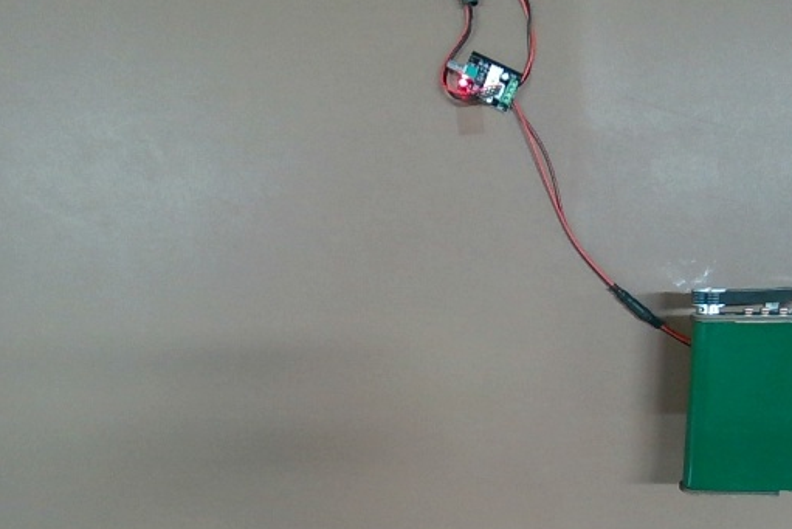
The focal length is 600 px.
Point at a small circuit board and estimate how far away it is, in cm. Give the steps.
Position in the image: (490, 82)
Edges: (448, 65), (515, 93)
Apparent size = sqrt((515 - 448)**2 + (93 - 65)**2) = 73 px
Actual size ~ 6.4 cm
Depth = focal length * actual size / apparent size = 600 * 6.4 / 73 = 52.6 cm
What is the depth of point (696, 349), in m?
0.51
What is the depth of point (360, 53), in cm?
53.6
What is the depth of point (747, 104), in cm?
52.6
